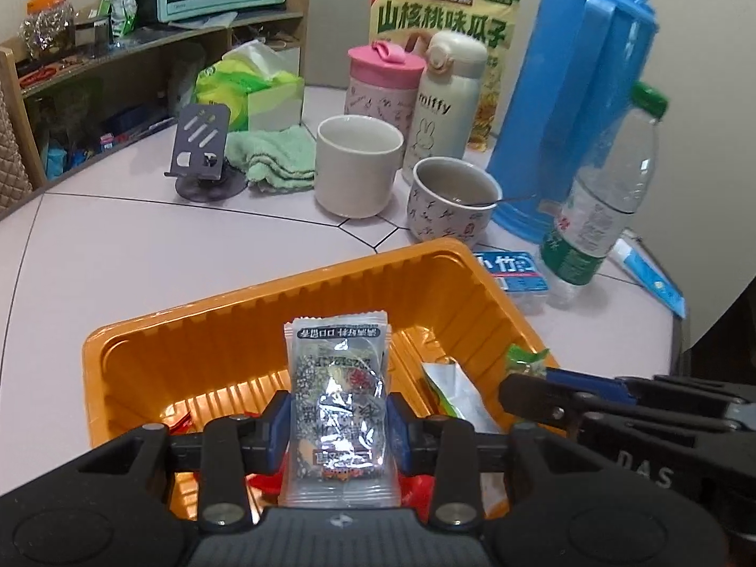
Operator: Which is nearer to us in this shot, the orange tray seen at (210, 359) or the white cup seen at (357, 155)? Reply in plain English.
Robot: I'd say the orange tray.
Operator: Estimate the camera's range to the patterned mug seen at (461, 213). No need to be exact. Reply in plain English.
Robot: 32 cm or so.
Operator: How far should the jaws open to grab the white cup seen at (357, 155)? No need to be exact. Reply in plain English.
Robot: Somewhere near 8 cm.
